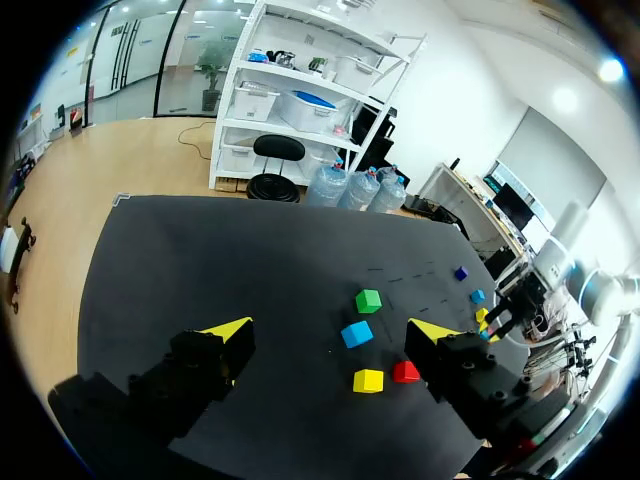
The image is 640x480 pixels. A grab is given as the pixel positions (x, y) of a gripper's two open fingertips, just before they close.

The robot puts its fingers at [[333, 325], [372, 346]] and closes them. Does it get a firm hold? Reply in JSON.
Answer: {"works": true}

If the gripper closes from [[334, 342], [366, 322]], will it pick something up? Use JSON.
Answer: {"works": true}

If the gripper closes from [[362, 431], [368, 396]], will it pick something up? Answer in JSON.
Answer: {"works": false, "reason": "finger_hits_object"}

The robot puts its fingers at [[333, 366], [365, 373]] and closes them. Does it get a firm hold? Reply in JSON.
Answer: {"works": false, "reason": "finger_hits_object"}

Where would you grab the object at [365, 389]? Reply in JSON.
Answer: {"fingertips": [[339, 387], [383, 367]]}

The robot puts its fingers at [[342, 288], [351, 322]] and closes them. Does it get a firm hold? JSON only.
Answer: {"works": false, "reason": "misses"}

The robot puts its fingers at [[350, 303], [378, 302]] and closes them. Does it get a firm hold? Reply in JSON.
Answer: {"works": true}

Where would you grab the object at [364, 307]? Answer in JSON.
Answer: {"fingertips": [[368, 288], [368, 322]]}

